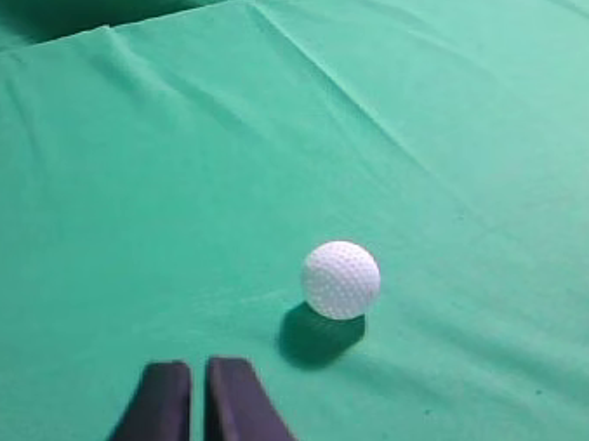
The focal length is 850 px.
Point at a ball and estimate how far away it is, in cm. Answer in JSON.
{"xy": [343, 280], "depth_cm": 38.8}
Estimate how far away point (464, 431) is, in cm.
35.5
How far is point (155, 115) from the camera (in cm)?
55.0
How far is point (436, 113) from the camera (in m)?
0.535
